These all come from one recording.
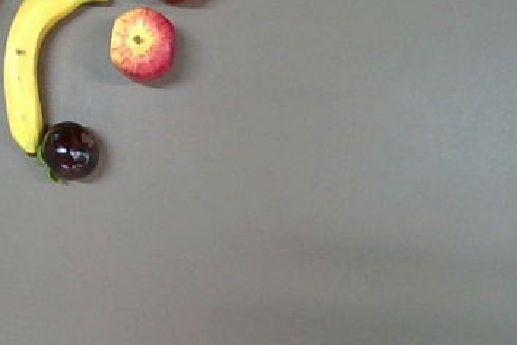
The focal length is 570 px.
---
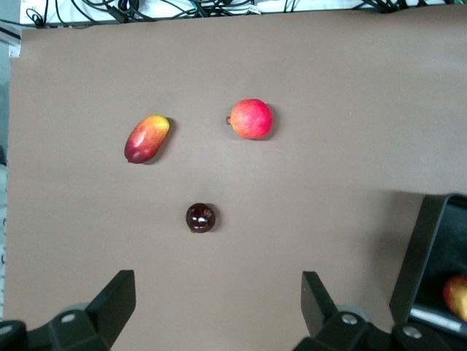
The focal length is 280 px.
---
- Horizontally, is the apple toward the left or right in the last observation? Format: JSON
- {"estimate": "right"}
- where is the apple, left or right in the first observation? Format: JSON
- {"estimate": "left"}
